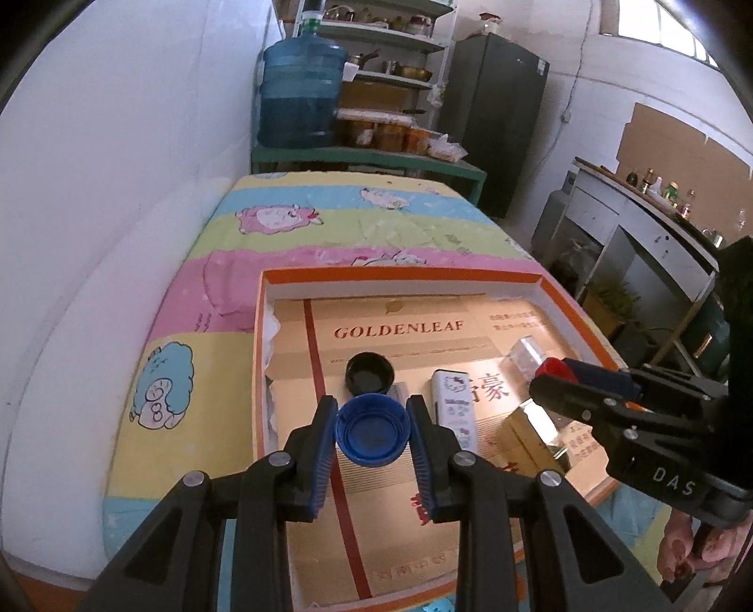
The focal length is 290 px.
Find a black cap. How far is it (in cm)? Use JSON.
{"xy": [370, 373], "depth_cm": 18.2}
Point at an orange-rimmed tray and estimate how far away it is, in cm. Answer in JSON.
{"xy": [400, 276], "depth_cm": 25.1}
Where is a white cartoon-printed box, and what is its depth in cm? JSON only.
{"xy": [454, 409], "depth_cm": 16.8}
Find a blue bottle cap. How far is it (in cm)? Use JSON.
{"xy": [371, 431], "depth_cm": 11.6}
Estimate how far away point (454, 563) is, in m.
0.111
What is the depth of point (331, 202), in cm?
42.8
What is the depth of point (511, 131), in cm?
153.9
